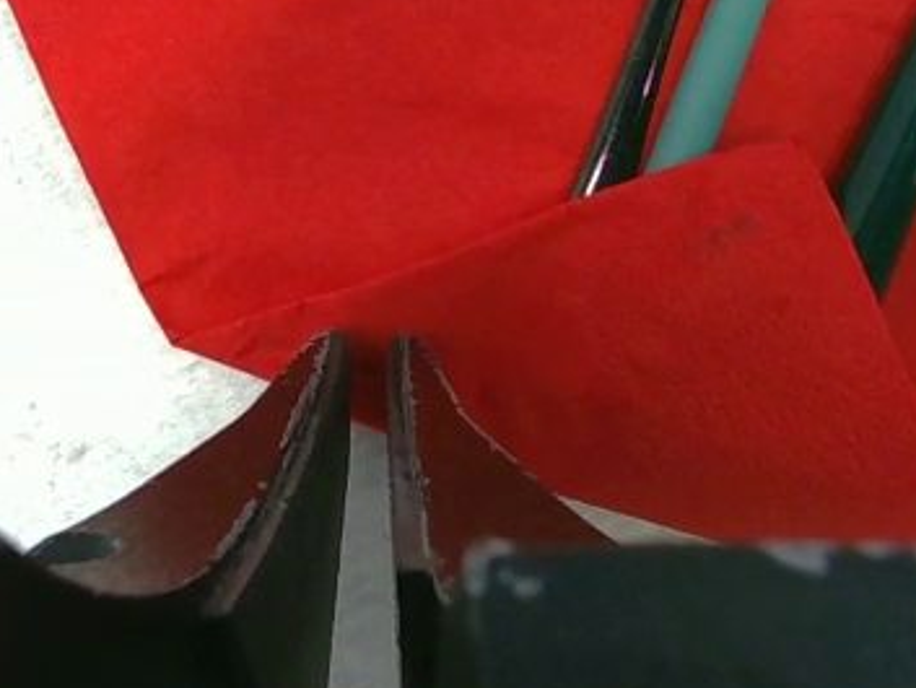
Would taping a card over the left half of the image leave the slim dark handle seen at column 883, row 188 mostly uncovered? yes
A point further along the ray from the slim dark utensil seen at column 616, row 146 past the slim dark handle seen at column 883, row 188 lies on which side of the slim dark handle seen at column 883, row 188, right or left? right
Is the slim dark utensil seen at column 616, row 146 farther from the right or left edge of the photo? left
